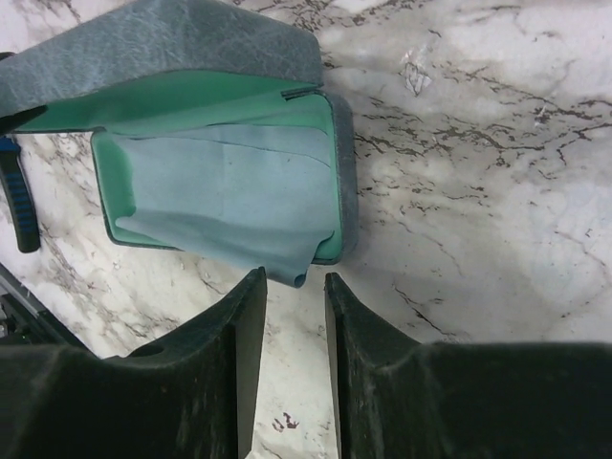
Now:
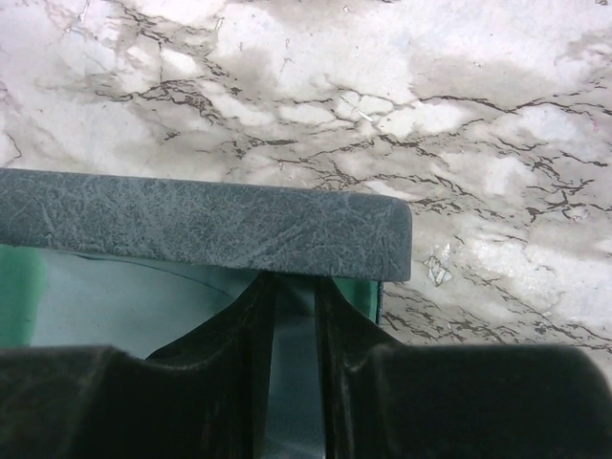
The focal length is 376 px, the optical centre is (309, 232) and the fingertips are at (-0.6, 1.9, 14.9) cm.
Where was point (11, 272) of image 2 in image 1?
[109, 159]
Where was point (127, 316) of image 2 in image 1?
[180, 179]
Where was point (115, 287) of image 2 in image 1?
[167, 159]
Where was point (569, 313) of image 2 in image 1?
[582, 87]
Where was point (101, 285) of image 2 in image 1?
[159, 159]
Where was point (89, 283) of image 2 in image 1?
[152, 159]
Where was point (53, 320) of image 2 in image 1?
[141, 192]
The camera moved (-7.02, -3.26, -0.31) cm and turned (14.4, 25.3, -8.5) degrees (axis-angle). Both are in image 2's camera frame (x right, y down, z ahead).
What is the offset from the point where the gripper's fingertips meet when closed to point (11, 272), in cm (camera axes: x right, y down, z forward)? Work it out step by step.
In image 1: (109, 159)
Lens distortion: small
Corrected for the turn = (109, 159) rotated by (-14.4, -25.3, 8.5) degrees = (-165, 188)
Shift in x = -165 - 11 = -176 px
Pixels from centre = -165 - 309 = -474 px
Depth = (focal length * move right - pixels from centre * move ahead) / shift = (376 * (-7.02) - (-474) * (-0.31)) / (-176) = (-2639.52 - 146.94) / (-176) = -2786.46 / (-176) = 15.8 cm
Right of the camera ≈ -12.7 cm
Down from the camera ≈ 1.7 cm
From the fingertips = (right, down, depth) - fingertips = (-12.7, 1.7, 15.8) - (-0.6, 1.9, 14.9) = (-12.1, -0.2, 0.9) cm
Would the fingertips close on that exact spot? no
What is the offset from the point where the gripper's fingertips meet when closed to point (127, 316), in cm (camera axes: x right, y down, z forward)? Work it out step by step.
In image 1: (180, 179)
Lens distortion: small
Corrected for the turn = (180, 179) rotated by (-14.4, -25.3, 8.5) degrees = (-48, 235)
Shift in x = -48 - 127 = -175 px
Pixels from centre = -48 - 309 = -357 px
Depth = (focal length * move right - pixels from centre * move ahead) / shift = (376 * (-7.02) - (-357) * (-0.31)) / (-175) = (-2639.52 - 110.67) / (-175) = -2750.19 / (-175) = 15.7 cm
Right of the camera = (x - centre x) * depth / focal length = (127 - 309) * 15.7 / 376 = -7.6 cm
Down from the camera = (y - centre y) * depth / focal length = (316 - 232) * 15.7 / 376 = 3.5 cm
From the fingertips = (right, down, depth) - fingertips = (-7.6, 3.5, 15.7) - (-0.6, 1.9, 14.9) = (-7.0, 1.6, 0.8) cm
Would the fingertips close on that exact spot? no
